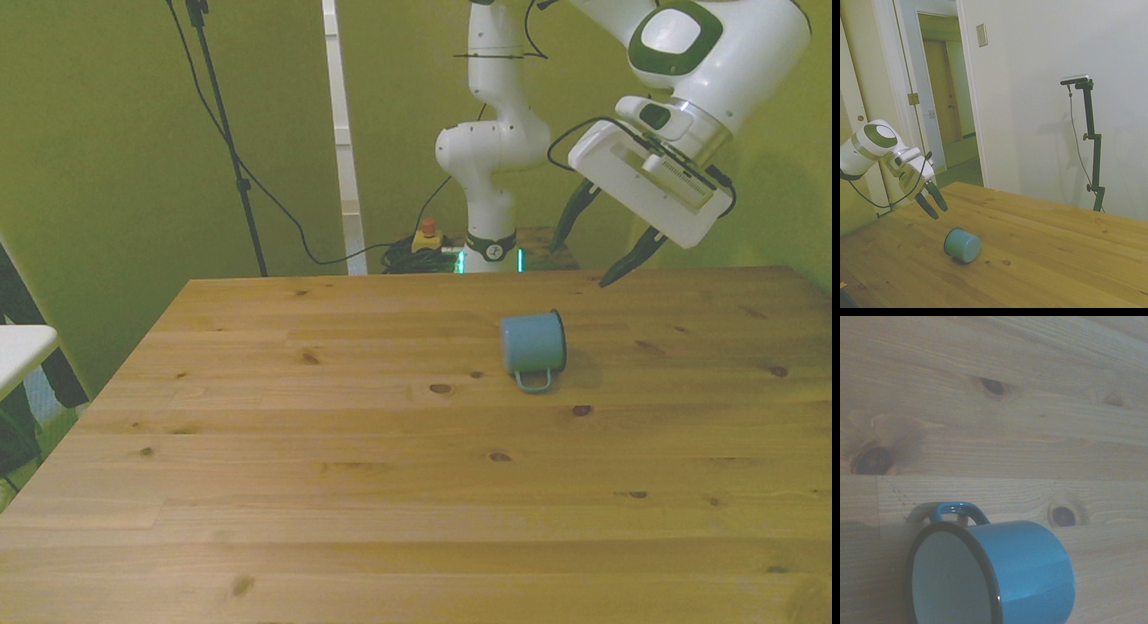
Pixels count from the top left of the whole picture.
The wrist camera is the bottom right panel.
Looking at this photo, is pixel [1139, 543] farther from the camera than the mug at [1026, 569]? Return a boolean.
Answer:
true
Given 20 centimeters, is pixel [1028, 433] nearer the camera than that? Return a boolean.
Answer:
false
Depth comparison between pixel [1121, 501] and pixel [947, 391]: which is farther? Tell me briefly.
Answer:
Between pixel [947, 391] and pixel [1121, 501], the one that lies farther from the camera is pixel [1121, 501].
